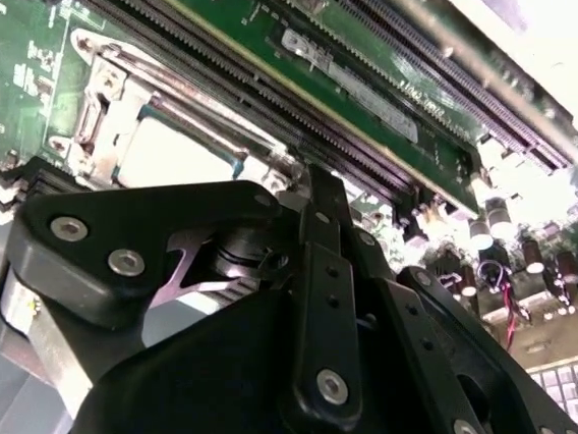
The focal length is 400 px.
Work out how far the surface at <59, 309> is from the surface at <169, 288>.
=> 0.029 m
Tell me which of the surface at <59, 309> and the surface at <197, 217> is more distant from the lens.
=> The surface at <197, 217>
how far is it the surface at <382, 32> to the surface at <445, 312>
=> 0.078 m
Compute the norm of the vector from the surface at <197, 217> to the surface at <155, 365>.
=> 0.040 m
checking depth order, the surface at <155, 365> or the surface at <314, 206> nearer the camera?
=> The surface at <155, 365>
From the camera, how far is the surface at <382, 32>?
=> 0.106 m
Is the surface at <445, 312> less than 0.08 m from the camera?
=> No
